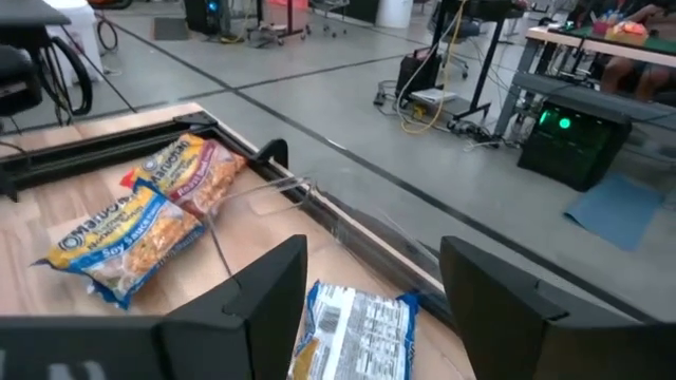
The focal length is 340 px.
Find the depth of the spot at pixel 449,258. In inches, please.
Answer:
3.9in
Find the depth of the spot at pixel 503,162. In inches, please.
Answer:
97.7in
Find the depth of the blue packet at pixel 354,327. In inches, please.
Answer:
9.9in
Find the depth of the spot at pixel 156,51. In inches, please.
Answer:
147.9in
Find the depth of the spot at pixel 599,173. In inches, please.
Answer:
91.9in
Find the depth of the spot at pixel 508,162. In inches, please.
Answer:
98.0in
